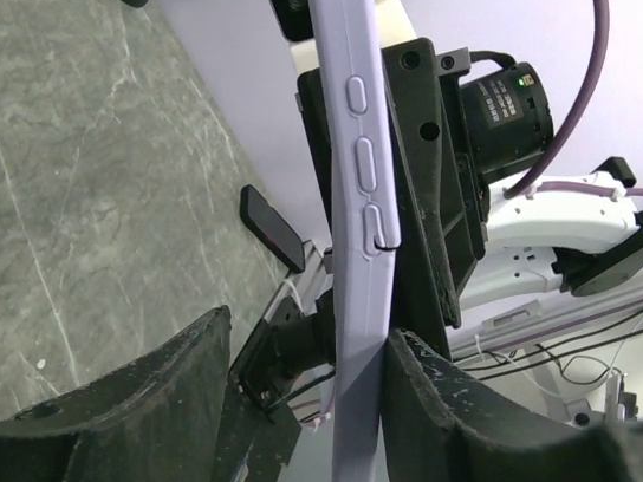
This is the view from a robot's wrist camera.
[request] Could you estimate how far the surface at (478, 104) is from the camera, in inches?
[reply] 11.5 in.
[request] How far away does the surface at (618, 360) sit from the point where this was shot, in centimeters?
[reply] 102.5 cm.
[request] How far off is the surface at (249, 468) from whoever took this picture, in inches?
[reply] 19.4 in.
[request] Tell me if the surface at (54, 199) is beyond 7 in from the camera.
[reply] Yes.
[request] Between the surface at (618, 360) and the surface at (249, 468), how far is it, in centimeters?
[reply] 86.2 cm.
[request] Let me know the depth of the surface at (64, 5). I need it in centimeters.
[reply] 54.8 cm.
